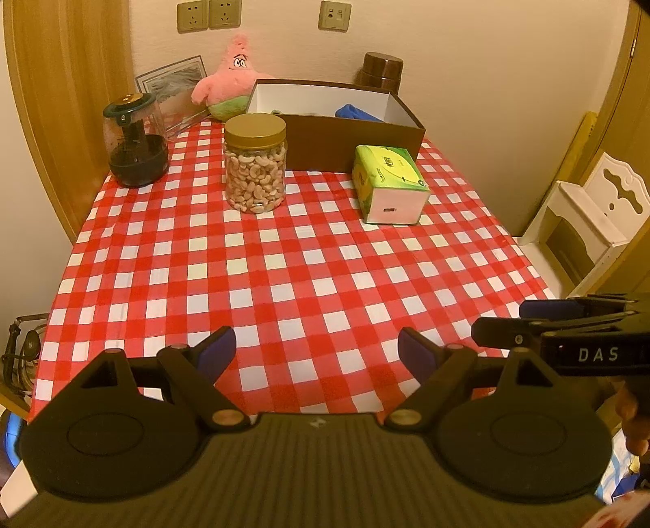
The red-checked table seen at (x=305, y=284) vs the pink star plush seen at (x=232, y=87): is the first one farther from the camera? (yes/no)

No

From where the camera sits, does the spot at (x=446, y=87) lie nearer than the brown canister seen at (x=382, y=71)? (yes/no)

No

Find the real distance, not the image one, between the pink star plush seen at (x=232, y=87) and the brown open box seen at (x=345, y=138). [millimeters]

Close to 335 mm.

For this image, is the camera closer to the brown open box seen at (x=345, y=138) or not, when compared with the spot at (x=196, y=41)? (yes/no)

Yes

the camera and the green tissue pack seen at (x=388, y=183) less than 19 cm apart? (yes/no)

No

